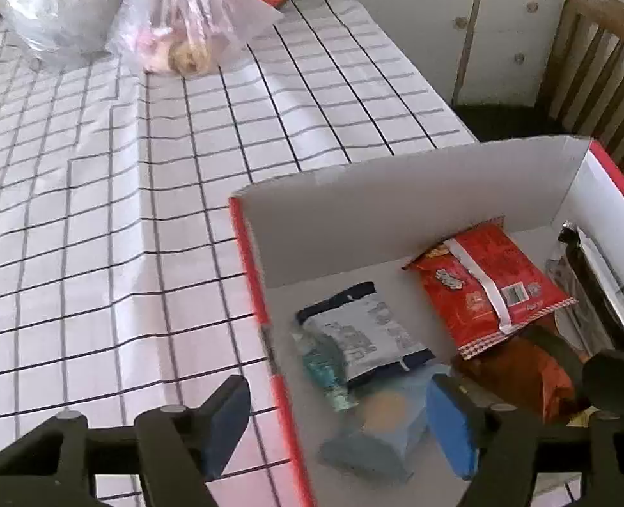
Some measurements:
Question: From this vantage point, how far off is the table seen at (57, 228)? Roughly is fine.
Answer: approx. 408 millimeters

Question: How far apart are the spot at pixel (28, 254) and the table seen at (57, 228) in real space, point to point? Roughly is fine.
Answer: approx. 37 millimeters

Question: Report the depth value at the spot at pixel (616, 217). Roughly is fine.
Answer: approx. 306 millimeters

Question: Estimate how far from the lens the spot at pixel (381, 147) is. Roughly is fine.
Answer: approx. 463 millimeters

